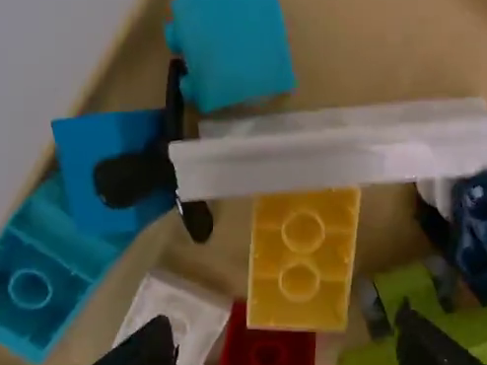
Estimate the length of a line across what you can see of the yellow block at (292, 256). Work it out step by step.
Actual size ~ 3.3 cm
Endpoints: (249, 253), (353, 261)
Size in pixels = sqrt((353 - 249)**2 + (261 - 253)**2) = 104 px
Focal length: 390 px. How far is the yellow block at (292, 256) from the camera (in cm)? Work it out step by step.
Depth = focal length * actual size / size in pixels = 390 * 3.3 / 104 = 12.4 cm
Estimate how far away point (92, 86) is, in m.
0.120
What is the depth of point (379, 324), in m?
0.137
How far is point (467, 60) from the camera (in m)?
0.130
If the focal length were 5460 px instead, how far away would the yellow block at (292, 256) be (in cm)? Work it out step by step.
Depth = focal length * actual size / size in pixels = 5460 * 3.3 / 104 = 173.2 cm
